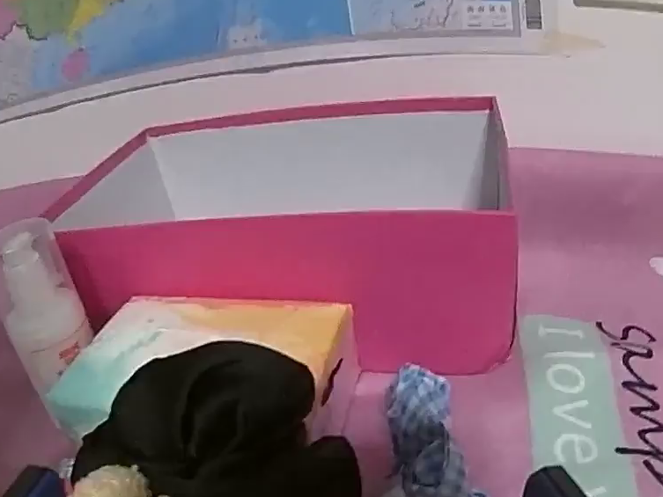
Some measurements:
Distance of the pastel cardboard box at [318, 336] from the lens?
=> 0.238m
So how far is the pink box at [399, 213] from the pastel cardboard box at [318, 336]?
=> 0.064m
